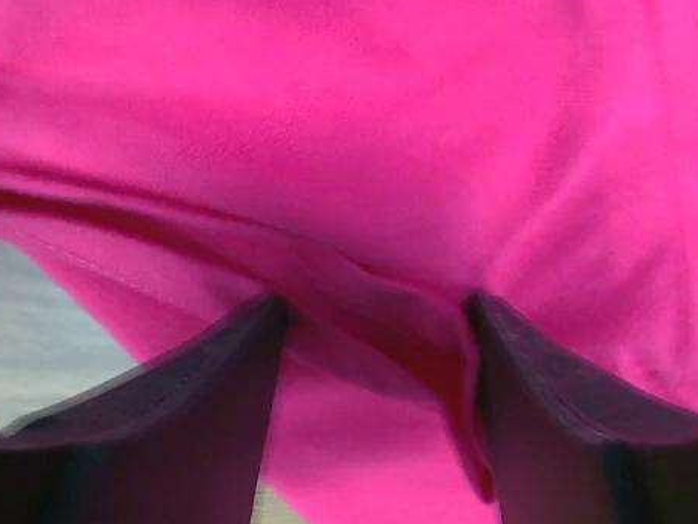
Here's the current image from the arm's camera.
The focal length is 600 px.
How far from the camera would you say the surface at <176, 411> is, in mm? 85 mm.
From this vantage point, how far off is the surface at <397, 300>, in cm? 14.6 cm.
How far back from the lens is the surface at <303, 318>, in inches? 6.0 in.
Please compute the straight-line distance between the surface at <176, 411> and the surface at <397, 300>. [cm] 7.1 cm.
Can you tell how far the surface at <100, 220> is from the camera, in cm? 14.3 cm.
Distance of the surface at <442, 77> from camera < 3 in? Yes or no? No.
